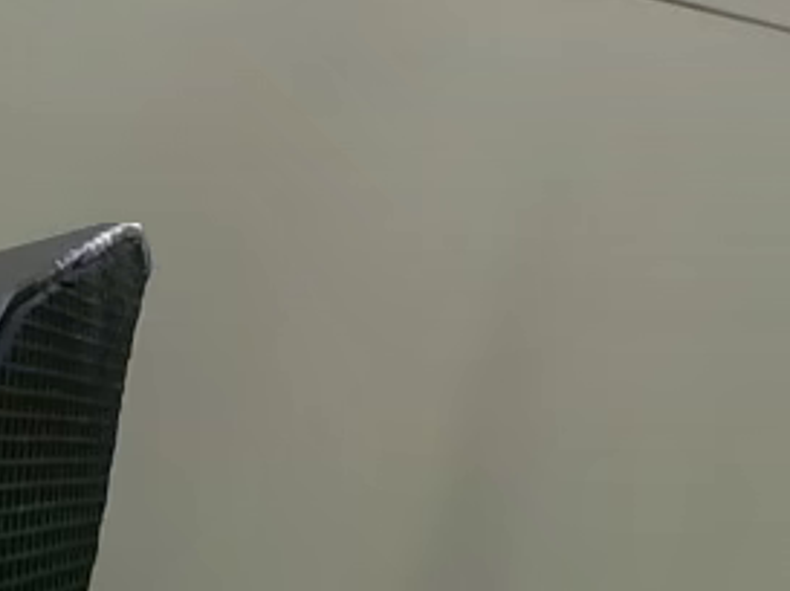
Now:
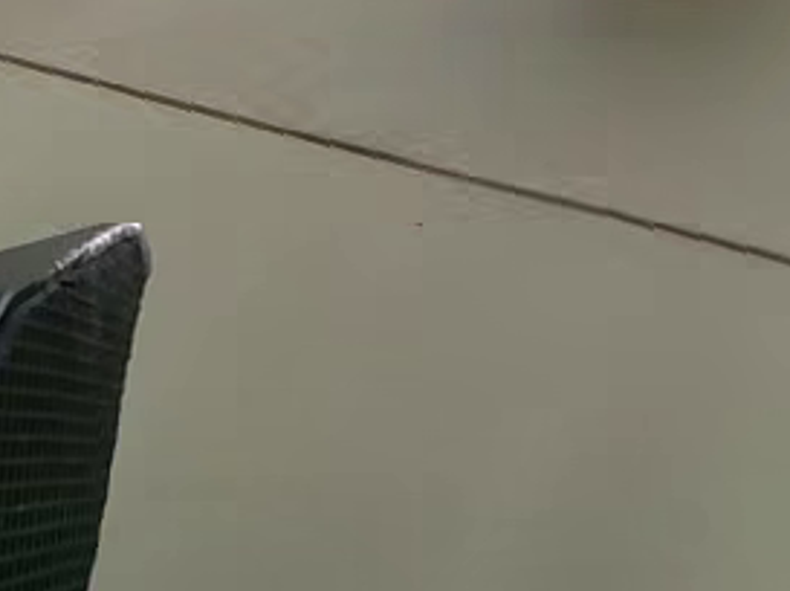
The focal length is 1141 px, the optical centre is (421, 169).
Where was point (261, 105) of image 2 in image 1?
out of view
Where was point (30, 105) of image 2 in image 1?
out of view
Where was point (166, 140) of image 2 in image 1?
out of view
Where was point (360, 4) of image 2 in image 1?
out of view
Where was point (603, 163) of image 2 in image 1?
out of view
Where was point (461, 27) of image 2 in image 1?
out of view
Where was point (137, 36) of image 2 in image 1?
out of view
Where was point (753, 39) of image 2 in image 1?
out of view
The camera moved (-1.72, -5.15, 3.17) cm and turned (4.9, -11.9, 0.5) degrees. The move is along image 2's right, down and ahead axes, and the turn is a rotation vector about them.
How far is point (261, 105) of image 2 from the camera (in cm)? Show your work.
In image 1: out of view, so can't triangulate
Depth by eye ≈ 29.0 cm
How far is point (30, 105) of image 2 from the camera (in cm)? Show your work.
In image 1: out of view, so can't triangulate
Depth by eye ≈ 30.1 cm
